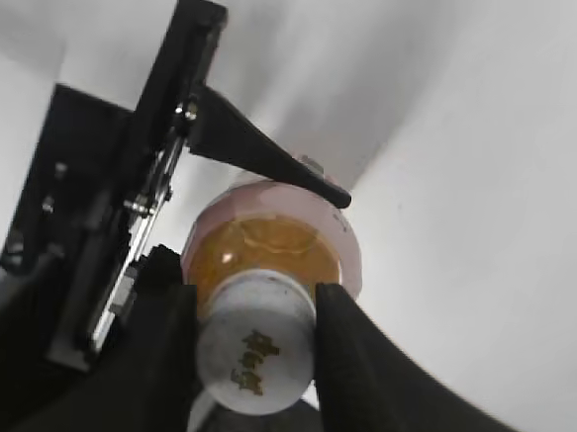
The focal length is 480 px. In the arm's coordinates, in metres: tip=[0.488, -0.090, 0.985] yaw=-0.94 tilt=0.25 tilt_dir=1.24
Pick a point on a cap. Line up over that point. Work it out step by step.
Cap: pixel (255, 357)
Where the gripper would land: (258, 320)
Gap right in the image ≈ 0.002 m
Gap up in the image ≈ -0.001 m
Image right, in the arm's axes = (cos(yaw), sin(yaw)) = (cos(-0.94), sin(-0.94)) = (0.590, -0.808)
Image up, in the arm's axes = (-sin(yaw), cos(yaw)) = (0.808, 0.590)
Move = gap right × image right + gap up × image up = 0.002 × (0.590, -0.808) + (-0.001) × (0.808, 0.590) = (0.000, -0.002) m
New position = tip + move = (0.488, -0.090) + (0.000, -0.002) = (0.488, -0.092) m
Distance to move = √(0.000² + (-0.002)²) = 0.002 m
Lined up to begin with (within 0.02 m)? 0.002 < 0.02, so yes
